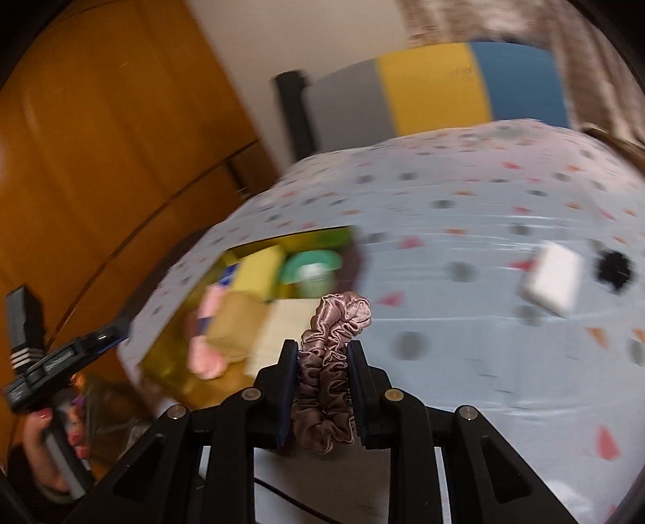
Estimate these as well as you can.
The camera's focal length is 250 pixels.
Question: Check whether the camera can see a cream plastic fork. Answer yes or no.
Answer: no

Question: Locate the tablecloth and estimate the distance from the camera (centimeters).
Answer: [464, 363], 18 cm

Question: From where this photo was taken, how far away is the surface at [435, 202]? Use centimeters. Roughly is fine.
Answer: around 38 cm

